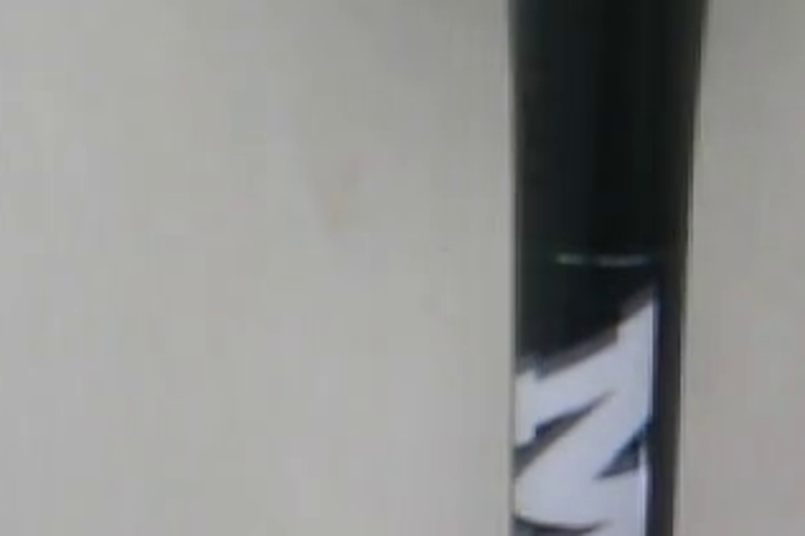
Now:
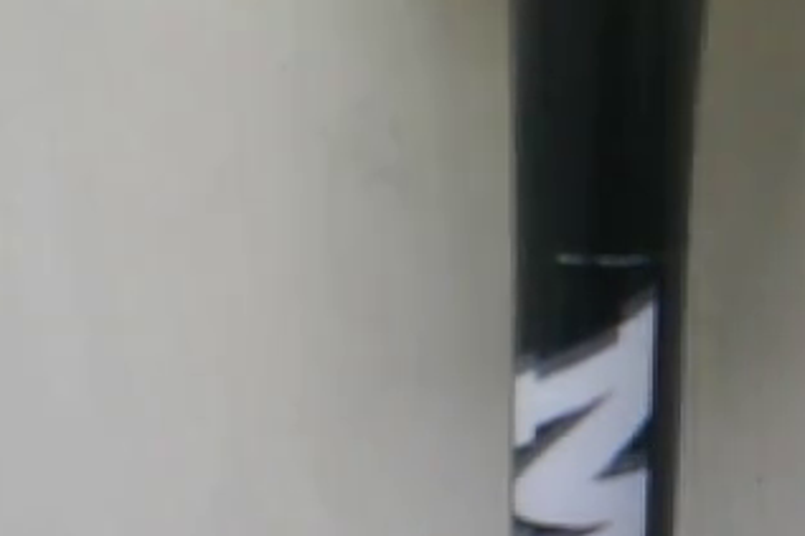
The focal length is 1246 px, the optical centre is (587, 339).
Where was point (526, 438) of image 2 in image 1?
moved
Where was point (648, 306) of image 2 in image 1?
moved
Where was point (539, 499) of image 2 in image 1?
moved
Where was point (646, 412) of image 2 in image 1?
moved
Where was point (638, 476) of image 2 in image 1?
moved
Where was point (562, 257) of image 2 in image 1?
moved
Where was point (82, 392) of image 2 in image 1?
out of view
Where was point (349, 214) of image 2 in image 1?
out of view
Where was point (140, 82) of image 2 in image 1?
out of view
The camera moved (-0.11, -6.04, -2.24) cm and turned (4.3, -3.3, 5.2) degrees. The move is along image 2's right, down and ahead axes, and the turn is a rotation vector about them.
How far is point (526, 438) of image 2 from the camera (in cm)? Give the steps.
Match in image 1: it moved, so can't triangulate
Estimated depth ≈ 9.4 cm
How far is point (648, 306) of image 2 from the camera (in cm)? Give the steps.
Match in image 1: it moved, so can't triangulate
Estimated depth ≈ 8.9 cm
